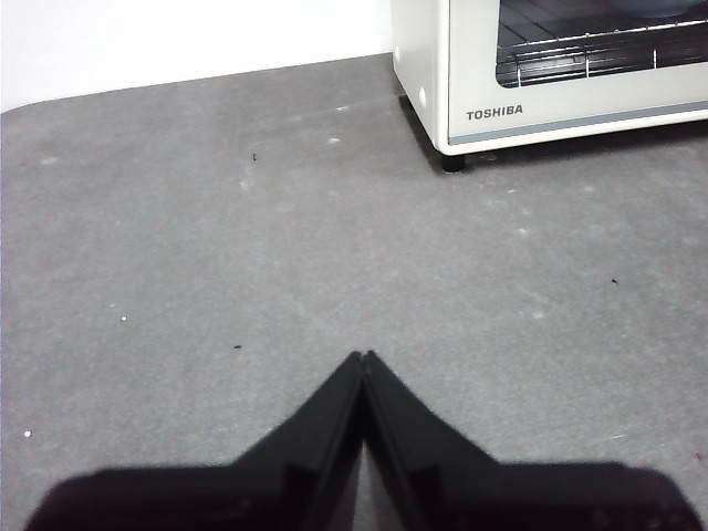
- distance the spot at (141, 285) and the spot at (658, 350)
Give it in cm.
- About 30.1cm
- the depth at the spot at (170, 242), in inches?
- About 14.4in
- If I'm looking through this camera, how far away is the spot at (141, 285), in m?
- About 0.327m
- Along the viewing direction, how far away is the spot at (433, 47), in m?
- About 0.348m
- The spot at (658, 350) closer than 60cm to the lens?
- Yes
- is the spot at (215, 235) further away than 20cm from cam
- Yes
